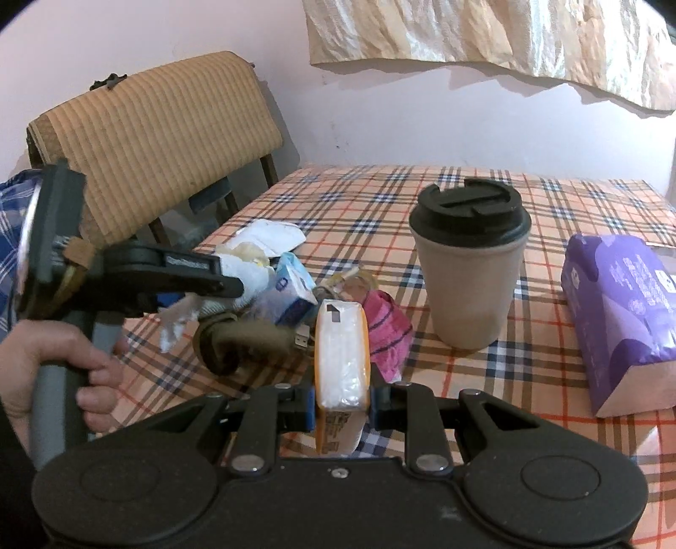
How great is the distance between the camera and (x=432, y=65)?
766 millimetres

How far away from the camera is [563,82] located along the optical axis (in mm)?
599

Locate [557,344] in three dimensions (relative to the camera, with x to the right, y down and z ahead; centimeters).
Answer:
(18.8, 4.1, 22.3)

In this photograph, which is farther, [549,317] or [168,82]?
[168,82]

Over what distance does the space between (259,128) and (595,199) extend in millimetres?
969

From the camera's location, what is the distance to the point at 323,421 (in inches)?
4.37

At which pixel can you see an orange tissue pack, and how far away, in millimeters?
(341,359), 115 millimeters

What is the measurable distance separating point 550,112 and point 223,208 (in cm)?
149.5

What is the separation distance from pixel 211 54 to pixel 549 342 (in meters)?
1.203

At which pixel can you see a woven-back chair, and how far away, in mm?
[161, 139], 685 mm

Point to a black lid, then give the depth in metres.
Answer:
[470,224], 0.170 metres

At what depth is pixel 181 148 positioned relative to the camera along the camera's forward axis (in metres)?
0.739

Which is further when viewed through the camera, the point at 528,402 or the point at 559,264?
the point at 559,264

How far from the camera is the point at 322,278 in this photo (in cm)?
36.1

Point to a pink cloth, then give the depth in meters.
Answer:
[387,334], 0.197 meters

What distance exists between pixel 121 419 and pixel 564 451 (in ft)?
1.104

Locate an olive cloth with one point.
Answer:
(241, 342)

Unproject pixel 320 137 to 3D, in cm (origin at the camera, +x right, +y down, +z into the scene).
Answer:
(-7.5, -61.5, 110.5)

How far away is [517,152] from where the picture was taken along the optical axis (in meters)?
0.830

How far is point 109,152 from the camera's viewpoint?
57.9cm

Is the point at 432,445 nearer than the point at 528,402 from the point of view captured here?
Yes

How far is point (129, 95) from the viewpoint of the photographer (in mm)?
579

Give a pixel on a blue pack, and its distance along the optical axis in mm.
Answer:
[292, 287], 260 mm
